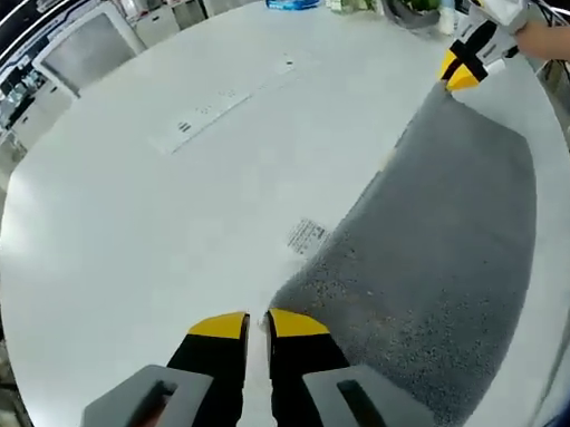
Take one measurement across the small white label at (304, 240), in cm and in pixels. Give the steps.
Physical size: about 2.8 cm
Edges: (297, 251), (317, 223)
Size in the image = sqrt((317 - 297)^2 + (251 - 223)^2) = 34 px
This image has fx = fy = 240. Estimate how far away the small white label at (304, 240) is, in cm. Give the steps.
Distance = focal length * physical size / size in the image = 240 * 2.8 / 34 = 19.8 cm
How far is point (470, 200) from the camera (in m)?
0.143
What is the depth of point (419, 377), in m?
0.086
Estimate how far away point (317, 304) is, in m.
0.126
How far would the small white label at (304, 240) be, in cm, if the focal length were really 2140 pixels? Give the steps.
Distance = focal length * physical size / size in the image = 2140 * 2.8 / 34 = 176.2 cm
